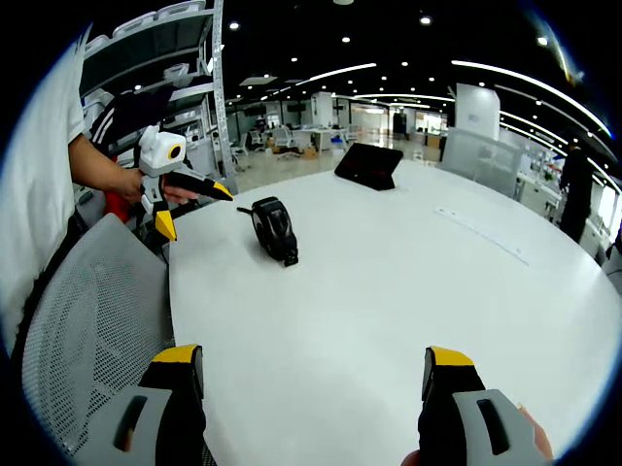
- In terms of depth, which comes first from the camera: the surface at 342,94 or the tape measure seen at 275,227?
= tape measure seen at 275,227
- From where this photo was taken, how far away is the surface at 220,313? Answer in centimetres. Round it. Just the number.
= 23
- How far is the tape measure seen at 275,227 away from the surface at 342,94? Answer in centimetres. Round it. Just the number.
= 617
